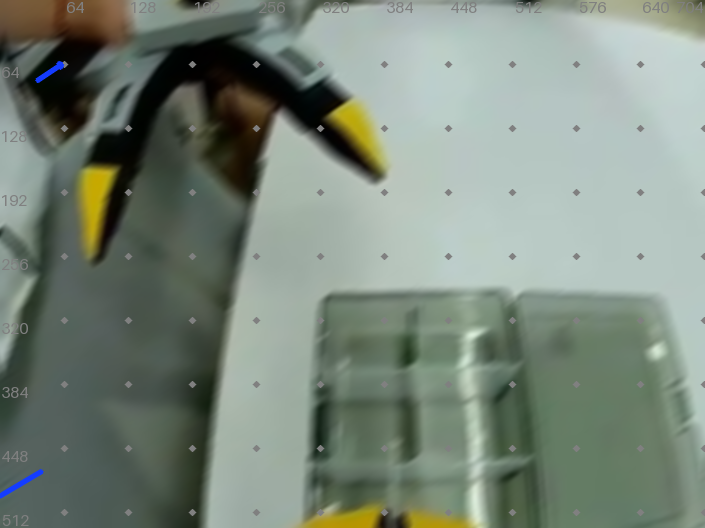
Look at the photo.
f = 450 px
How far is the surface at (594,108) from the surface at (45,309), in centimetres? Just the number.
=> 56
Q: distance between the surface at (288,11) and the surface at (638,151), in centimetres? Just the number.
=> 120
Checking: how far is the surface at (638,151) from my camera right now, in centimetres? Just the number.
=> 40
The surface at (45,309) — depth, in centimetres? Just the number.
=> 23
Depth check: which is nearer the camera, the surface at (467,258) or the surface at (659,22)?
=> surface at (467,258)
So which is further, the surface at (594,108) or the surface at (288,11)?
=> surface at (288,11)
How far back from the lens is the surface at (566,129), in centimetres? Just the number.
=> 43
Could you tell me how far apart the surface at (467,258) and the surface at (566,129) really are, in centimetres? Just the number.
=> 22
